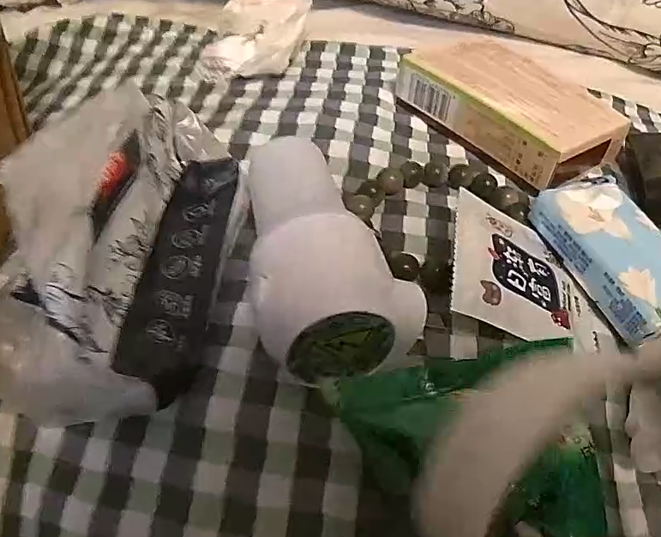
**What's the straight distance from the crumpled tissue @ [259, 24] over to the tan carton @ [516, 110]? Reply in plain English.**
Taking depth into account, the crumpled tissue @ [259, 24] and the tan carton @ [516, 110] are 15.1 centimetres apart.

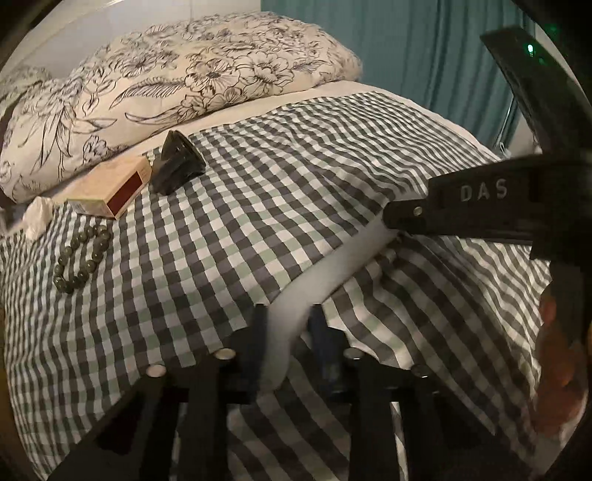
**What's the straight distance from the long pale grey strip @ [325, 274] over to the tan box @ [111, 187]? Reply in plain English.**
Taking depth into account, the long pale grey strip @ [325, 274] and the tan box @ [111, 187] are 21.9 centimetres apart.

